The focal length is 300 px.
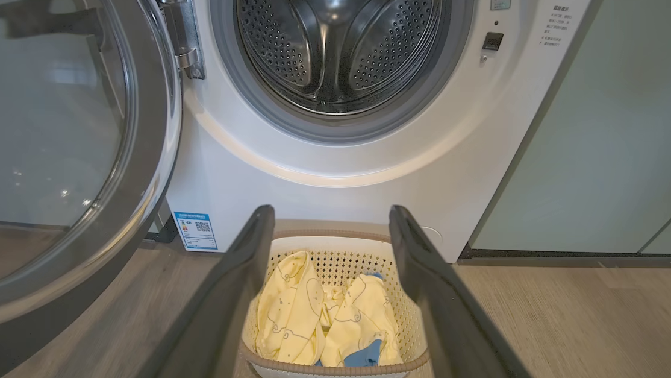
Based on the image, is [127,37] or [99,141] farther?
[99,141]

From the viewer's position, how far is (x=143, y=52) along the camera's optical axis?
24.1 cm

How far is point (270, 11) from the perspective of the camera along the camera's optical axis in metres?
0.355

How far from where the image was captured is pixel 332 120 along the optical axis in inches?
18.21

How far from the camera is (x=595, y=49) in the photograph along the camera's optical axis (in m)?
0.358

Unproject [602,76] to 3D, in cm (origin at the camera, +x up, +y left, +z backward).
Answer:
(15.2, -36.3, -38.2)

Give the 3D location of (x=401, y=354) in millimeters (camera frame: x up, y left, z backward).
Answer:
(-253, -101, -463)

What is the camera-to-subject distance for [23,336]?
0.176 m

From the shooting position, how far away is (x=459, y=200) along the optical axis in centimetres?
53.3

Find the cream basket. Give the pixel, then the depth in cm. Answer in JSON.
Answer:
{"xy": [412, 329], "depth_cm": 46.5}

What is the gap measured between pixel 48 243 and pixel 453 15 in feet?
1.593

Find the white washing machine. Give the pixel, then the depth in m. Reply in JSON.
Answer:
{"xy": [491, 142], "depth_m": 0.450}

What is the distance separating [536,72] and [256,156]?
42.2 cm

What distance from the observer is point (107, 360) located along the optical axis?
0.501 metres

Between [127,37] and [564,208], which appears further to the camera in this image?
[564,208]

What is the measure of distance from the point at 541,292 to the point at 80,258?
2.642ft

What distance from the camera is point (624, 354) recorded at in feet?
1.838

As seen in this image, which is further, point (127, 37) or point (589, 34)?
point (589, 34)

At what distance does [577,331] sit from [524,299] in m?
0.106
